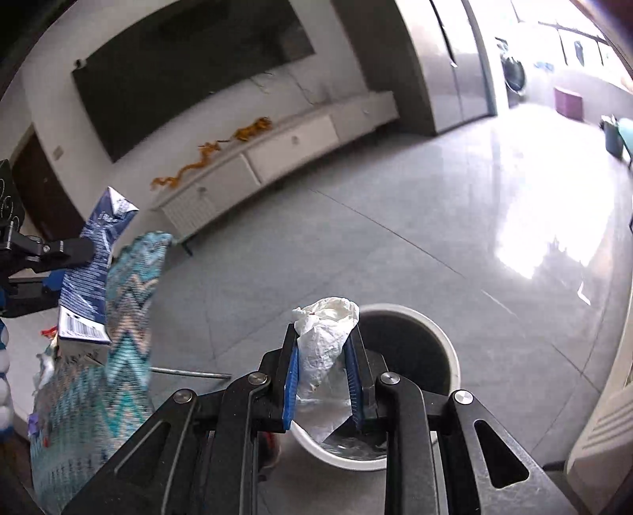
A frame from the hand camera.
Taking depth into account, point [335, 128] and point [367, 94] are 45 centimeters apart.
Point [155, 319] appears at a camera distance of 106 centimeters.
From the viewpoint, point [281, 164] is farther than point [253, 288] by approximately 45 centimeters.
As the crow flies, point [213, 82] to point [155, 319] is 147 centimeters.
